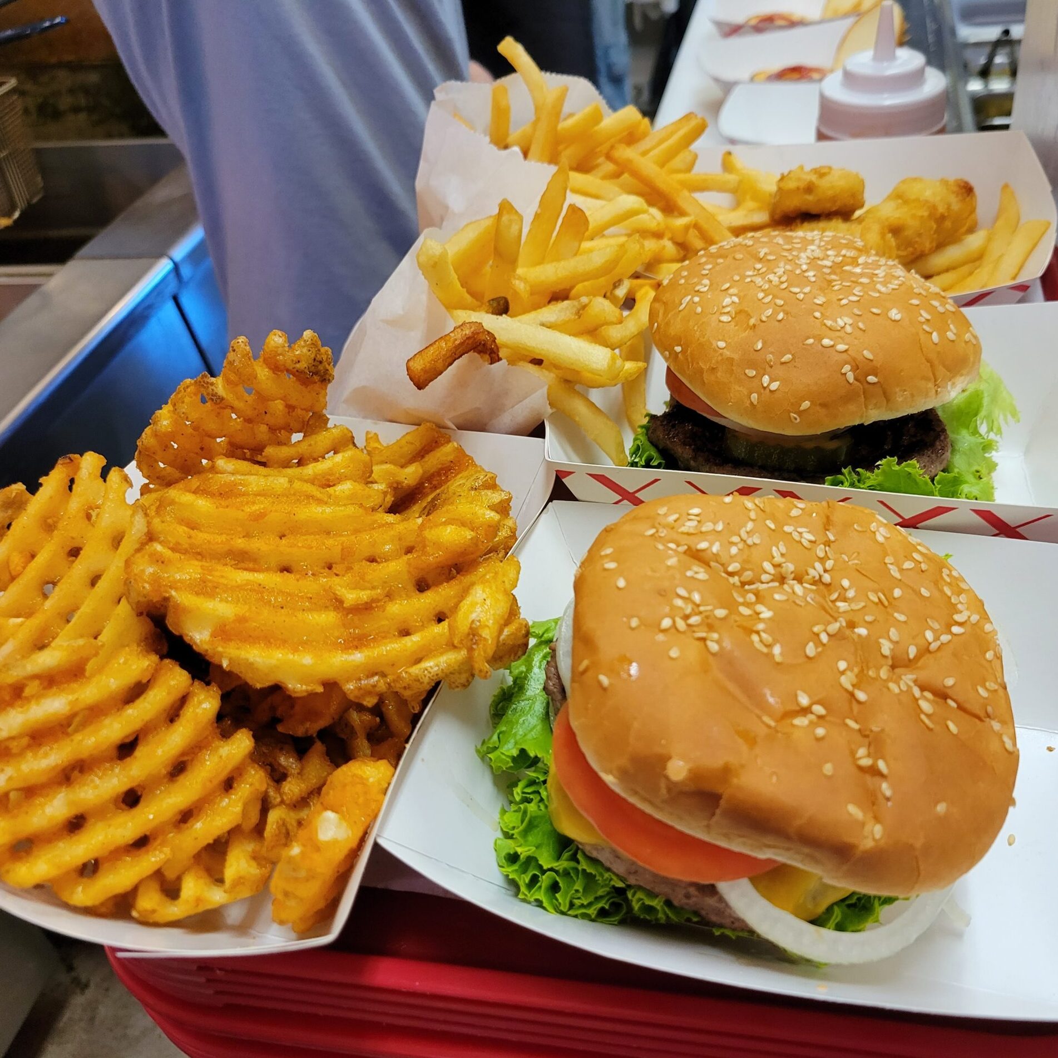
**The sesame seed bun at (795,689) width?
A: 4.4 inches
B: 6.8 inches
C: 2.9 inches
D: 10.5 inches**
A

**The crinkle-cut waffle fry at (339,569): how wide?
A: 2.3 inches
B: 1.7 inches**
A

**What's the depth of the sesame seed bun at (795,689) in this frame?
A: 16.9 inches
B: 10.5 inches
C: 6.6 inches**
B

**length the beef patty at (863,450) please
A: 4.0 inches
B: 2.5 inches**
A

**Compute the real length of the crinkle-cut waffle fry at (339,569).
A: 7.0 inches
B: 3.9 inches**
B

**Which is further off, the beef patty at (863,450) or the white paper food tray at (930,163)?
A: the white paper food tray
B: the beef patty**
A

